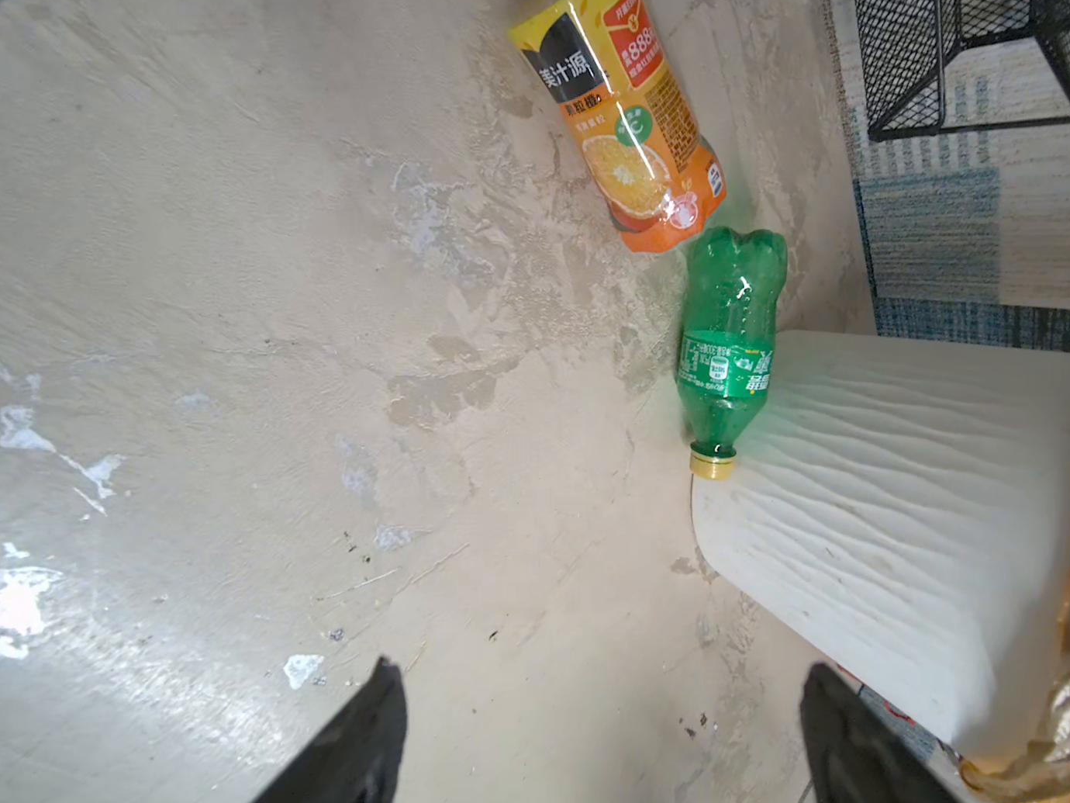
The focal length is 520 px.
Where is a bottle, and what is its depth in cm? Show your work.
Location: (737, 264)
Opposite edges: (717, 479), (739, 234)
Span in the image = √((739 - 717)² + (479 - 234)²) = 246 px
Actual span ≈ 15.5 cm
Depth = focal length · actual span / span in the image = 520 · 15.5 / 246 = 32.8 cm
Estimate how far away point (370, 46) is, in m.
0.22
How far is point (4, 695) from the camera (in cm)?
19.0
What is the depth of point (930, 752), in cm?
70.8
